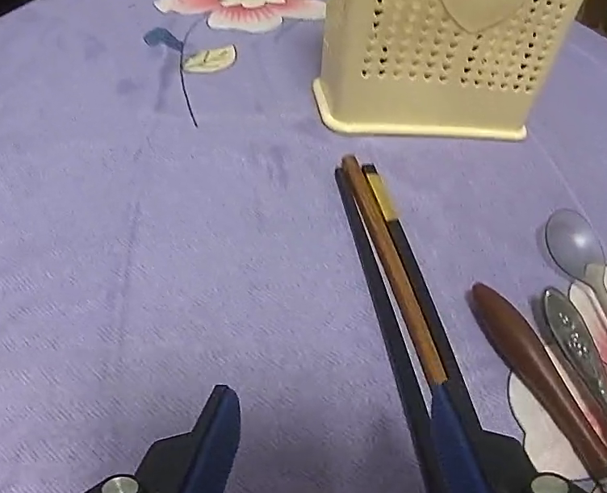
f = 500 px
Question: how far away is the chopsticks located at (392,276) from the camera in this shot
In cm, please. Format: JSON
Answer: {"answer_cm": 20.1}

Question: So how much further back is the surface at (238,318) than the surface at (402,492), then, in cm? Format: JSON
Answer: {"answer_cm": 4.1}

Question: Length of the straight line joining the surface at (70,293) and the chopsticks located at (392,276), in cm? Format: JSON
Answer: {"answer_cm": 13.2}

